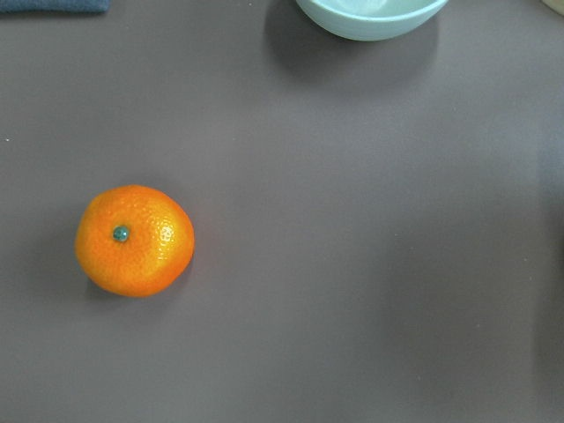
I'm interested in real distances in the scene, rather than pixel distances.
Pixel <341, 349> and pixel <144, 300>: distance? Tell me briefly.
141mm
In this photo, does pixel <202, 248> lie less than 130mm from the point the shot was taken from? Answer yes or no.
No.
Work out how far pixel <368, 166> is from the camera's viewpoint. Tell me briefly.
299mm.
Compute the depth of pixel <200, 393> in camera coordinates. Tell me briefly.
Roughly 276mm from the viewpoint.
